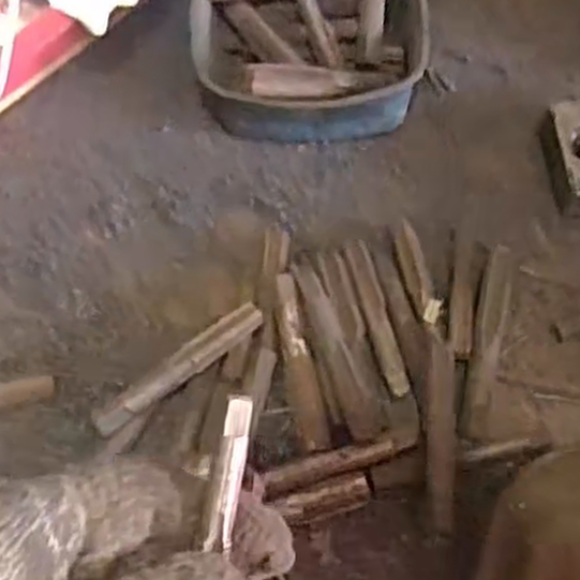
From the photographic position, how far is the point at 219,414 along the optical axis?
47.7 centimetres

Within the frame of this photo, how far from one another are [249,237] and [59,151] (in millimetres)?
143

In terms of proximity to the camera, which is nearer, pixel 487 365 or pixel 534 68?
pixel 487 365

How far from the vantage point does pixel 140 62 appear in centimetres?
60.4

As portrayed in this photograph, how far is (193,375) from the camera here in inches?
18.93

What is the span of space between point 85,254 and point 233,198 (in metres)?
0.10

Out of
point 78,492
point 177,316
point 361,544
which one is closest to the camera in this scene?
point 78,492

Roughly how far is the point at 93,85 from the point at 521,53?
0.29 m

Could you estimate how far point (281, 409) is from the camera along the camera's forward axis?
477 mm

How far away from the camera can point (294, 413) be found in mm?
474

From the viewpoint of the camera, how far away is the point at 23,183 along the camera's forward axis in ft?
1.86

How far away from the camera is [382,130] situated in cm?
57.5

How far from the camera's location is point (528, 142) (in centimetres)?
55.4

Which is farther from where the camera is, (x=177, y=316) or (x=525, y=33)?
(x=525, y=33)

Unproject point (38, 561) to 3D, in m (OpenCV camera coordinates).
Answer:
(-0.073, 0.079, 0.253)

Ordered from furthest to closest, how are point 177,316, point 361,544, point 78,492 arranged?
point 177,316 > point 361,544 > point 78,492

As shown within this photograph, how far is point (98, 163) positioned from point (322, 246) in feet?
0.52

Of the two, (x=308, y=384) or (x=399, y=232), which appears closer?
(x=308, y=384)

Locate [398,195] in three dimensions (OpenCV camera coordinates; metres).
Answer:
(0.070, -0.061, 0.551)

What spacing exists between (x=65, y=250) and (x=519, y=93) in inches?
12.35

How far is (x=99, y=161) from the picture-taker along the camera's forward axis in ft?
1.88

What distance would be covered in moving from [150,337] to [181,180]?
0.11m

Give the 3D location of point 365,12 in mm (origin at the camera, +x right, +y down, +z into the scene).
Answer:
(48, -175, 546)
